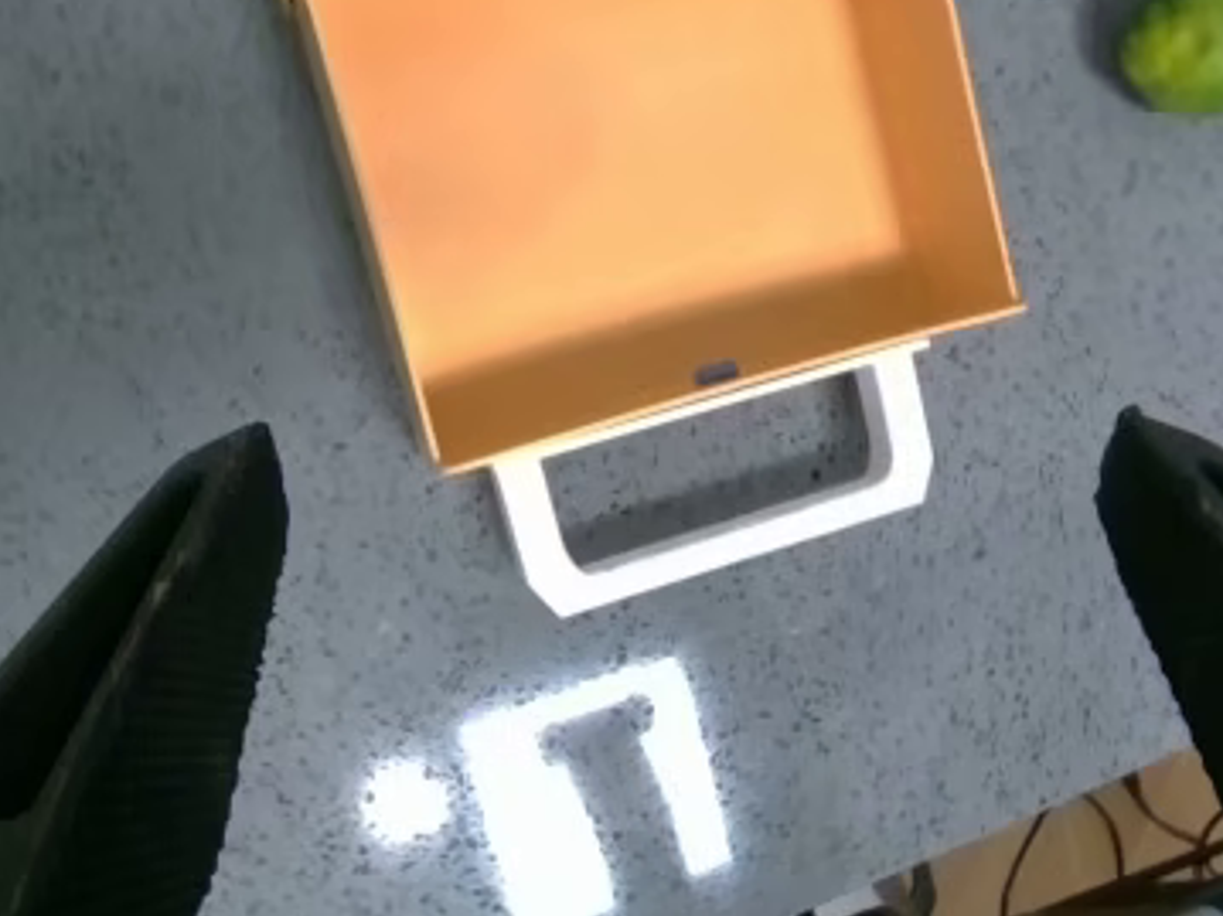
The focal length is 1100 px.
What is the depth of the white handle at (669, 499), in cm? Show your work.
Physical size ≈ 14.6 cm
Edge pixels: (517, 543), (926, 425)
Apparent size = √((926 - 517)² + (543 - 425)²) = 426 px
Depth = focal length · physical size / apparent size = 1100 · 14.6 / 426 = 37.7 cm
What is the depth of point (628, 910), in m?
0.398
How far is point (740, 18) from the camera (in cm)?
39.0
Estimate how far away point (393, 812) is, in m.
0.376
